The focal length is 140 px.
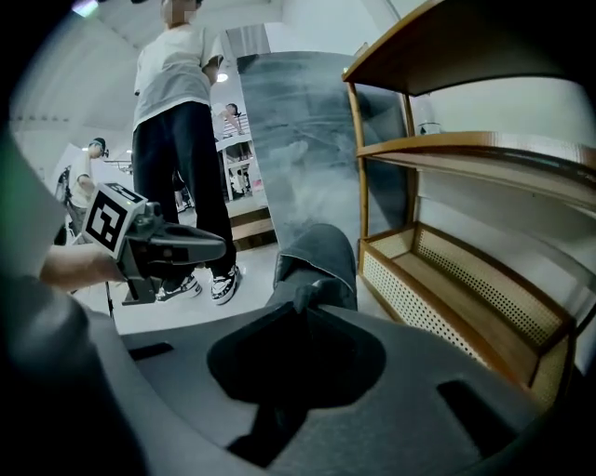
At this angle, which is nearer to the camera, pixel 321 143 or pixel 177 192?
pixel 321 143

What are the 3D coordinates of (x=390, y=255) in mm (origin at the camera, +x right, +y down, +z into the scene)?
(346, 84, 480)

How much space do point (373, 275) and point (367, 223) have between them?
163 mm

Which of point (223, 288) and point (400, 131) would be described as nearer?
point (400, 131)

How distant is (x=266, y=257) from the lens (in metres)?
0.803

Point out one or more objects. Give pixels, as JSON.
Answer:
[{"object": "shelf", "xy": [466, 144]}, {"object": "woven cane panel", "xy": [466, 279]}]

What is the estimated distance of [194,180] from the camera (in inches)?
16.43

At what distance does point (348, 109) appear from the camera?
12.22 inches

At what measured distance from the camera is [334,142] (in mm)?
342

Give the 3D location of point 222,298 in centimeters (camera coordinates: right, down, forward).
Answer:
(-32.5, 27.4, 50.8)

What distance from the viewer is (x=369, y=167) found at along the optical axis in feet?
1.259

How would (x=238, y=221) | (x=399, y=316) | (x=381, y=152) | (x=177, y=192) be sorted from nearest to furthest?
(x=381, y=152) < (x=399, y=316) < (x=238, y=221) < (x=177, y=192)

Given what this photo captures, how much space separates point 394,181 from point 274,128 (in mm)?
415

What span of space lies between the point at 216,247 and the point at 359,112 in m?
0.456

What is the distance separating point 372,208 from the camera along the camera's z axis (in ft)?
1.435

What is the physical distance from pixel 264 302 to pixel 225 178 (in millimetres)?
1820

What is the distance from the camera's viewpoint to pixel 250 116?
11.22 inches

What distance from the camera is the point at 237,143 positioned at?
141.7 cm
